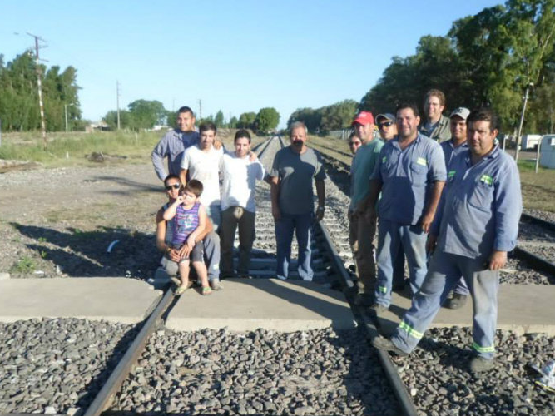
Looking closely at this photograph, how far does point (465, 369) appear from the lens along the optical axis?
3719mm

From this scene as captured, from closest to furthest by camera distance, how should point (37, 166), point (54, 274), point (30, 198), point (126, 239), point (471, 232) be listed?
point (471, 232) → point (54, 274) → point (126, 239) → point (30, 198) → point (37, 166)

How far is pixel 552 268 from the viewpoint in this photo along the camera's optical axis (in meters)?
6.45

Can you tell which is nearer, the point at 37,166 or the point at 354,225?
the point at 354,225

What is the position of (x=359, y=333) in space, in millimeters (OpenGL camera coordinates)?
(719, -1094, -4294)

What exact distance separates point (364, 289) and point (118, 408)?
8.77ft

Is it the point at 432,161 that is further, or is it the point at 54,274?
the point at 54,274

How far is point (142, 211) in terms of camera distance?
11.1 metres

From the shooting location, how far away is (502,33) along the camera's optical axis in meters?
40.8

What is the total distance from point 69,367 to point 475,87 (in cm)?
5107

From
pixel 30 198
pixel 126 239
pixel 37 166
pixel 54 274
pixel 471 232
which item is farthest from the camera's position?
pixel 37 166

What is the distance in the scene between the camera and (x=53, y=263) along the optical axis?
679cm

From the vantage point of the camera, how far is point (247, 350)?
154 inches

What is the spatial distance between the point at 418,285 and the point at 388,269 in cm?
32

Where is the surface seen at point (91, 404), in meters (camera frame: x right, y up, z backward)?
(-1.13, -1.19, -2.97)

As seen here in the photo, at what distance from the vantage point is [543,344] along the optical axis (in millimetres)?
4094

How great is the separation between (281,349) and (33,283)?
2978mm

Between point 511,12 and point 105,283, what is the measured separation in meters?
46.6

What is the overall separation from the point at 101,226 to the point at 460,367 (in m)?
7.28

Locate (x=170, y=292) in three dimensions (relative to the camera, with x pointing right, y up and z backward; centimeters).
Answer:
(-109, -87, -503)

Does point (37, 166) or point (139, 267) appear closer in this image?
point (139, 267)

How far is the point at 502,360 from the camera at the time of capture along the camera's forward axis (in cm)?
383

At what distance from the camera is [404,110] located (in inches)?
172
